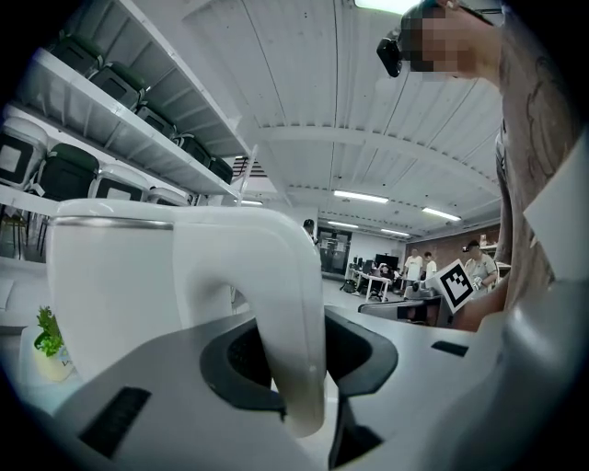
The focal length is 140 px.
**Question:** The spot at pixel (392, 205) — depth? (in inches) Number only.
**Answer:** 134.9

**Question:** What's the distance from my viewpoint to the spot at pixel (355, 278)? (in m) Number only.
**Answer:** 4.838

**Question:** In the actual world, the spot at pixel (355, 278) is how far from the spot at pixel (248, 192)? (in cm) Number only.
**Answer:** 490.4

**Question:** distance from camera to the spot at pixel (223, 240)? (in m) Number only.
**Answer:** 0.068

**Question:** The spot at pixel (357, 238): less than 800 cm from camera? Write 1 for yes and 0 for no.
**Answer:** 1

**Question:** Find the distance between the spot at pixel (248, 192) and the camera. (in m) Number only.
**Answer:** 4.450

